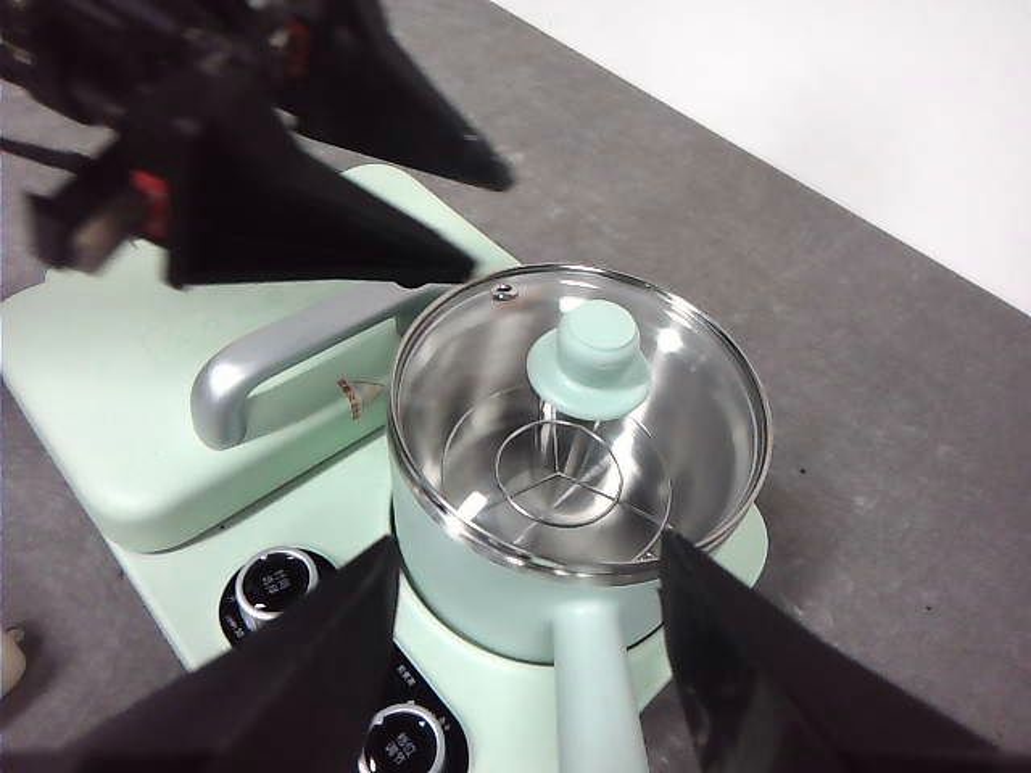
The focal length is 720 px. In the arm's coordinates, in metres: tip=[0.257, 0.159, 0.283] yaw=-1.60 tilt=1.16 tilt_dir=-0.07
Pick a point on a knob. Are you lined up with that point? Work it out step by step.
Knob: pixel (277, 575)
Spot straight below the gripper: below the image
Error right in the image: about -0.089 m
Error up in the image: about 0.093 m
Image right, in the arm's axes = (cos(yaw), sin(yaw)) = (cos(-1.60), sin(-1.60)) = (-0.029, -1.000)
Image up, in the arm's axes = (-sin(yaw), cos(yaw)) = (1.000, -0.029)
Move = error right * image right + error up * image up = -0.089 * (-0.029, -1.000) + 0.093 * (1.000, -0.029) = (0.096, 0.086) m
Target = tip + move = (0.257, 0.159) + (0.096, 0.086) = (0.353, 0.245) m
Length of the move = sqrt(0.096^2 + 0.086^2) = 0.129 m
Lined up (within 0.02 m)? 0.129 >= 0.02, so no
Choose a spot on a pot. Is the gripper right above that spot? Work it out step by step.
Pot: pixel (509, 419)
Spot straight below the gripper: below the image
Error right in the image: about 0.004 m
Error up in the image: about 0.159 m
Image right, in the arm's axes = (cos(yaw), sin(yaw)) = (cos(-1.60), sin(-1.60)) = (-0.029, -1.000)
Image up, in the arm's axes = (-sin(yaw), cos(yaw)) = (1.000, -0.029)
Move = error right * image right + error up * image up = 0.004 * (-0.029, -1.000) + 0.159 * (1.000, -0.029) = (0.159, -0.009) m
Target = tip + move = (0.257, 0.159) + (0.159, -0.009) = (0.416, 0.150) m
Length of the move = sqrt(0.159^2 + (-0.009)^2) = 0.159 m
Lined up (within 0.02 m)? 0.159 >= 0.02, so no
